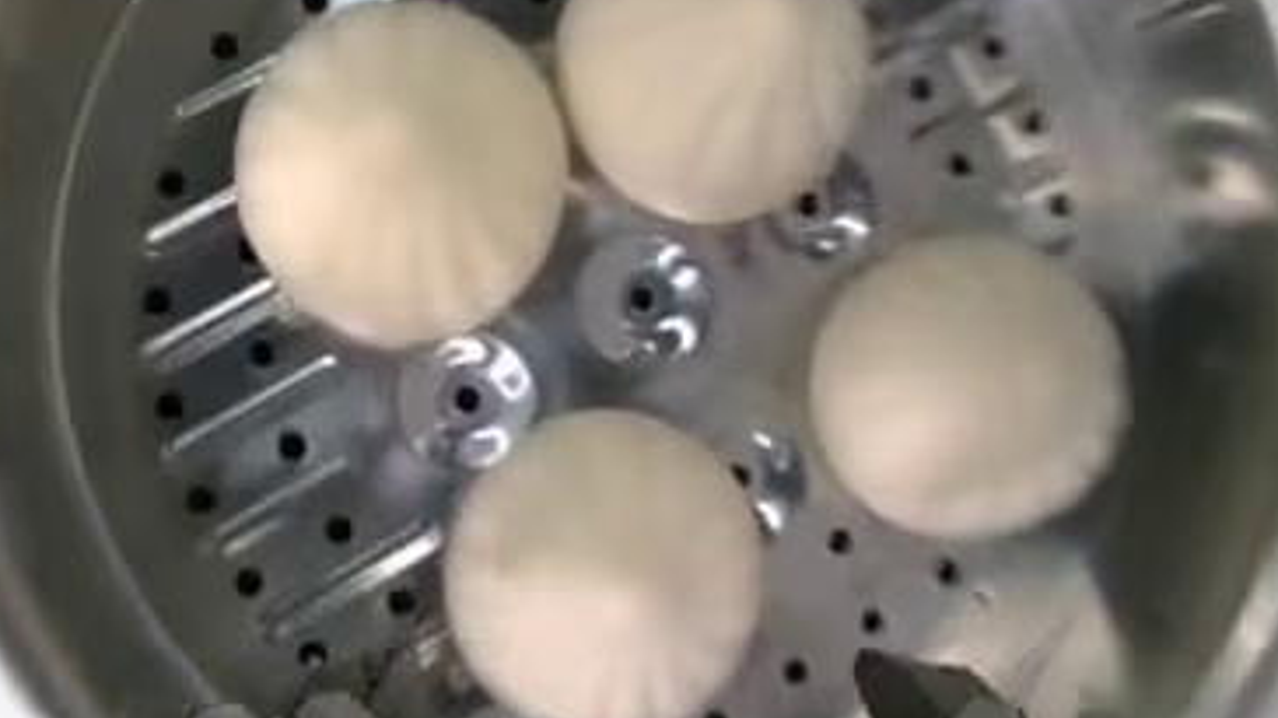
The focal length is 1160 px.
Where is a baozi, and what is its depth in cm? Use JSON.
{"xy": [600, 572], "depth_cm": 25.4}
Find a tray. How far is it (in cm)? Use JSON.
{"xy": [211, 330], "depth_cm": 27.6}
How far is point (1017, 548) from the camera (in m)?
0.308
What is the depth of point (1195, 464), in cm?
28.2
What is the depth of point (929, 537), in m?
0.306
